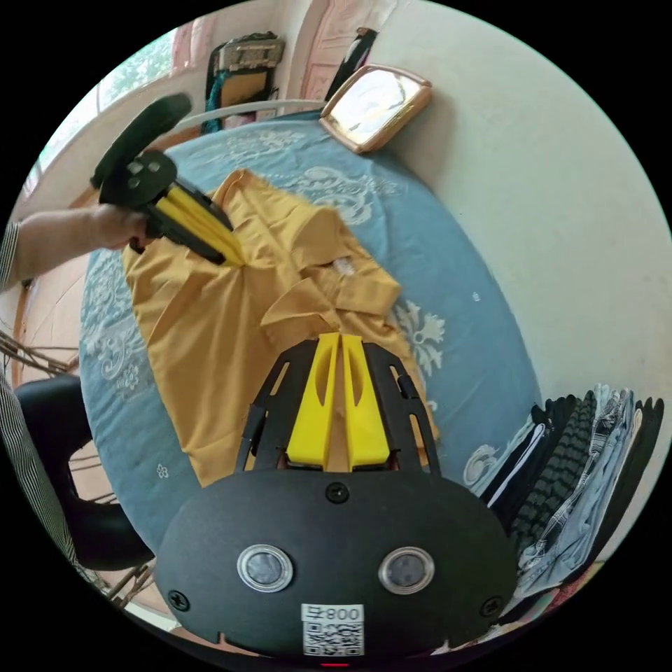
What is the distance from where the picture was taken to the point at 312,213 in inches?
11.93

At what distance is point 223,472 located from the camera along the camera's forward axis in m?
0.215

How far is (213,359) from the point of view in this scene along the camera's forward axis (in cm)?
25.0

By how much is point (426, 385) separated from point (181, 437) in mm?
406

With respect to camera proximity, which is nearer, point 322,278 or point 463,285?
point 322,278

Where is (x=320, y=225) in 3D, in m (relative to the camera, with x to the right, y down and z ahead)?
(-0.033, -0.205, 0.307)

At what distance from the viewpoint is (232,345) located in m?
0.261

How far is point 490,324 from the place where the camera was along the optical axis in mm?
389

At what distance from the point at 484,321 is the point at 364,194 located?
429mm

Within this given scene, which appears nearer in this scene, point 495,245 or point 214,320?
point 214,320

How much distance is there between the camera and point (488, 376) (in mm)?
355

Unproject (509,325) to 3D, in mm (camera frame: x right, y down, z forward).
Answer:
(457, -48, 406)

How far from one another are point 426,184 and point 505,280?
406 millimetres

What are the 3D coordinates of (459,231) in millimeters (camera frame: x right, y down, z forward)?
(353, -326, 453)

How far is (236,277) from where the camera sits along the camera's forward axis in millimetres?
269

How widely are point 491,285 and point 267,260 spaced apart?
0.549 meters

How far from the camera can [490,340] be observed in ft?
1.240

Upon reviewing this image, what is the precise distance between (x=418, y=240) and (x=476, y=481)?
0.558m

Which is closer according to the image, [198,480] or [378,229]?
[198,480]

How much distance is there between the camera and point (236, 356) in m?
0.259

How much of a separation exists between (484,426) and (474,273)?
373mm
